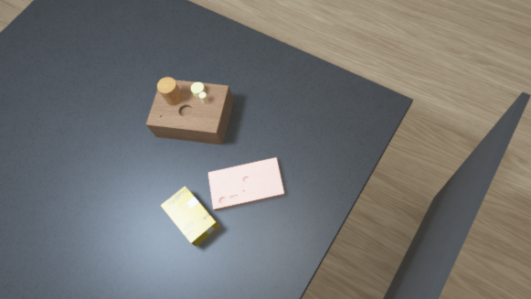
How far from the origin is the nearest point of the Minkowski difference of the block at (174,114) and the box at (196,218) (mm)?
152 millimeters
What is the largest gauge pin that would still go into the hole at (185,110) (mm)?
39 millimeters
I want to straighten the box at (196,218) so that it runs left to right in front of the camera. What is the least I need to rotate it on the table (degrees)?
50°
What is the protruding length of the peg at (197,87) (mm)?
21 millimeters
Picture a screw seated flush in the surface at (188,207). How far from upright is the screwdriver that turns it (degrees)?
0°
